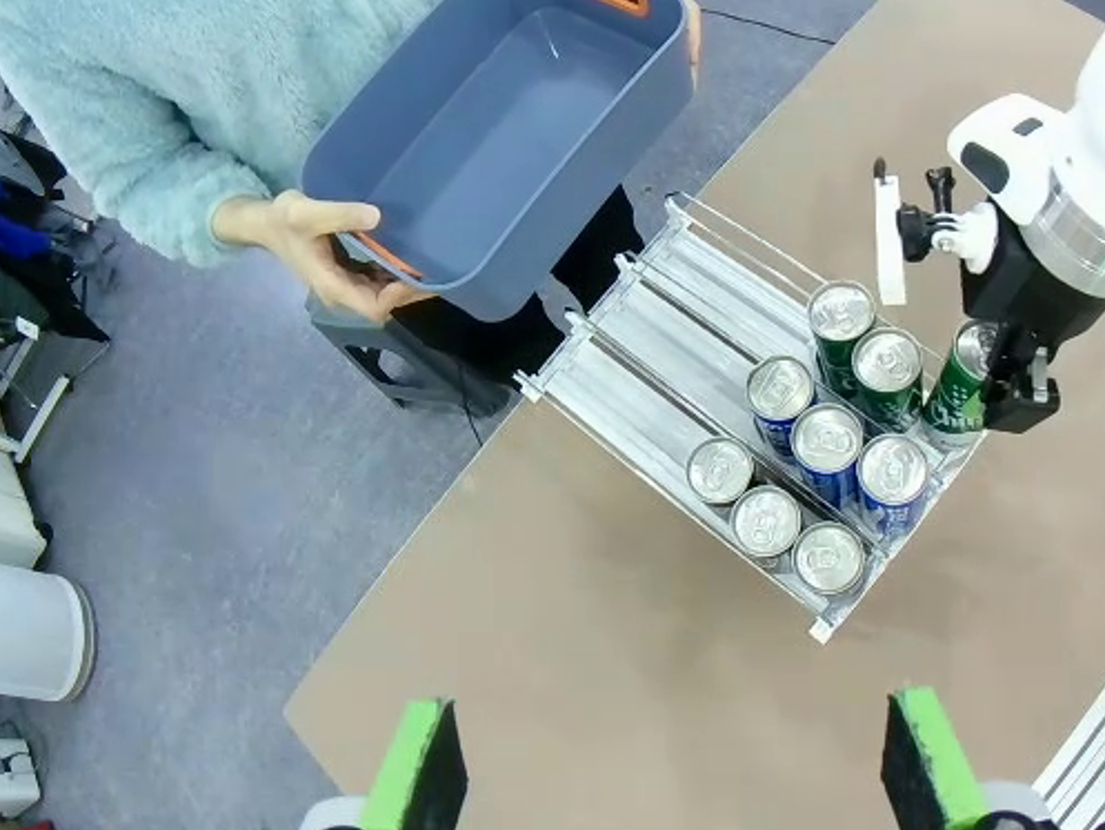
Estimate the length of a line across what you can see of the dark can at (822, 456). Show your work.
Real size ~ 4.4 cm
Edges: (794, 456), (857, 456)
Size in pixels = 857 - 794 = 63 px
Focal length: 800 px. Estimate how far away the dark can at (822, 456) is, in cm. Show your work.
Depth = focal length * real size / size in pixels = 800 * 4.4 / 63 = 55.9 cm
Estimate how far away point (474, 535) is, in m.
0.762
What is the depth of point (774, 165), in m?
0.790
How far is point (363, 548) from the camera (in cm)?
178.4
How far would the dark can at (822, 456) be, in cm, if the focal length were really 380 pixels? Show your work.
Depth = focal length * real size / size in pixels = 380 * 4.4 / 63 = 26.5 cm
